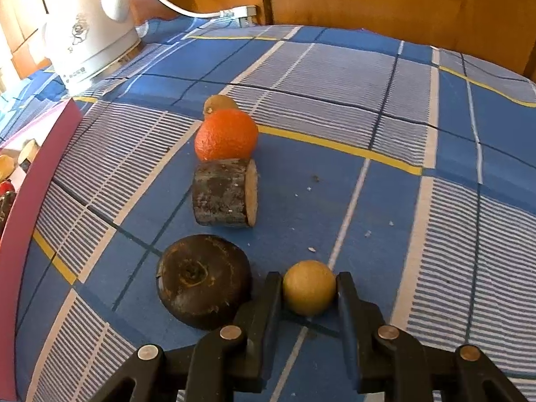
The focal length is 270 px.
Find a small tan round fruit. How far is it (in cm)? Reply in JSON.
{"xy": [309, 287], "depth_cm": 10.7}
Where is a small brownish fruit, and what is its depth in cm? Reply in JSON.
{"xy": [221, 102], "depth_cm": 17.4}
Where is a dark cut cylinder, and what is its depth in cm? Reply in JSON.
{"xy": [224, 198], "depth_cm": 12.0}
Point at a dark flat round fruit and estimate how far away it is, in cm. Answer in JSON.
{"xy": [203, 282], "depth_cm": 10.4}
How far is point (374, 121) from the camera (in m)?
0.188
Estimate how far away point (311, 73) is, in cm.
22.8
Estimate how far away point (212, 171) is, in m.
0.123
